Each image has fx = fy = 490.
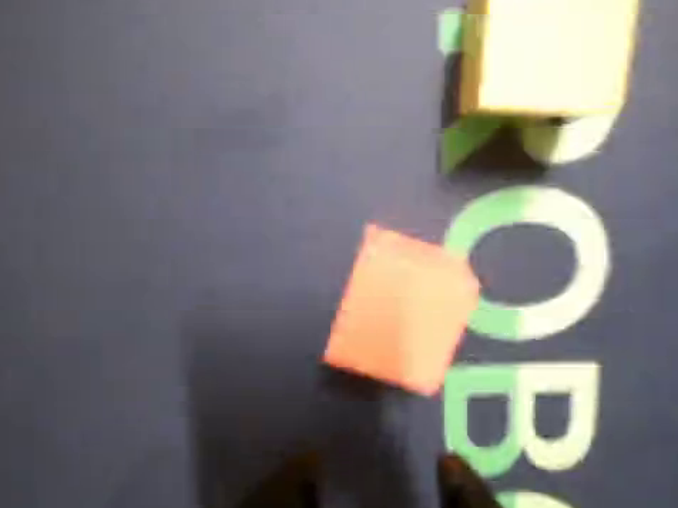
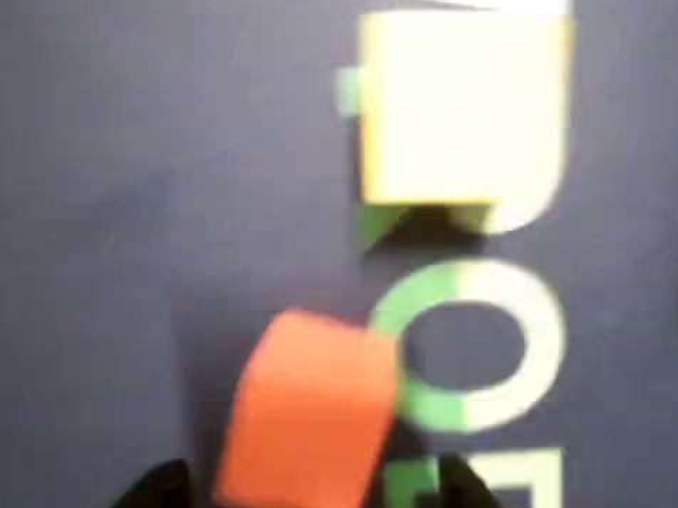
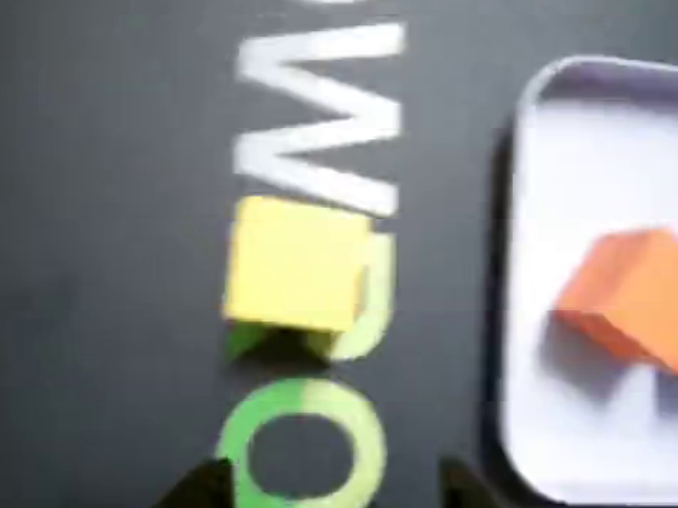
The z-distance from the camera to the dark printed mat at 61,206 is 12.9 cm.
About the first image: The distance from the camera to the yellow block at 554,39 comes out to 9.0 cm.
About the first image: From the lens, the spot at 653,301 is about 12.5 cm away.
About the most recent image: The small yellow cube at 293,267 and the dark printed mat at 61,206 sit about 6.3 cm from each other.
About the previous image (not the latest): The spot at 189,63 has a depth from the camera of 10.3 cm.
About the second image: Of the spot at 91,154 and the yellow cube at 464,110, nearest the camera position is the yellow cube at 464,110.
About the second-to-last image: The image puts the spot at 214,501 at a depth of 12.6 cm.
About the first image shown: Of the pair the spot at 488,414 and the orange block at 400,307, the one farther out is the spot at 488,414.
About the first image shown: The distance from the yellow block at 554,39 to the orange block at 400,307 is 5.8 cm.
